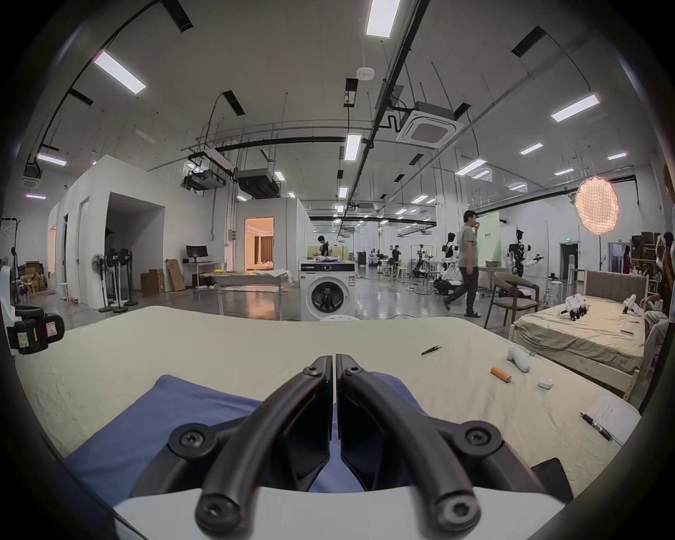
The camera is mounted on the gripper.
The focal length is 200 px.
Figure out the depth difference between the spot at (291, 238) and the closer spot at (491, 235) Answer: With the spot at (491, 235) set to zero depth, the spot at (291, 238) sits at 9.0 feet.
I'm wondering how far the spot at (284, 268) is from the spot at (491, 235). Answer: The spot at (284, 268) lies at a distance from the spot at (491, 235) of about 21.8 feet.
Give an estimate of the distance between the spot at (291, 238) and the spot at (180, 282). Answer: Measured point to point, the spot at (291, 238) and the spot at (180, 282) are 13.1 feet apart.
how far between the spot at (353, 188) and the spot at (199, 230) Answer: The vector from the spot at (353, 188) to the spot at (199, 230) has a length of 19.3 feet.
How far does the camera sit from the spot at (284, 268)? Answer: From where the picture was taken, the spot at (284, 268) is about 23.0 feet away.
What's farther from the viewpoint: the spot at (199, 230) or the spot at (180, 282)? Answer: Comparing how far the spot at (199, 230) and the spot at (180, 282) are from the camera, the farther is the spot at (199, 230).
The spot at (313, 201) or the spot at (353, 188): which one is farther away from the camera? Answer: Seen from the camera, of the spot at (313, 201) and the spot at (353, 188) the further one is the spot at (313, 201).
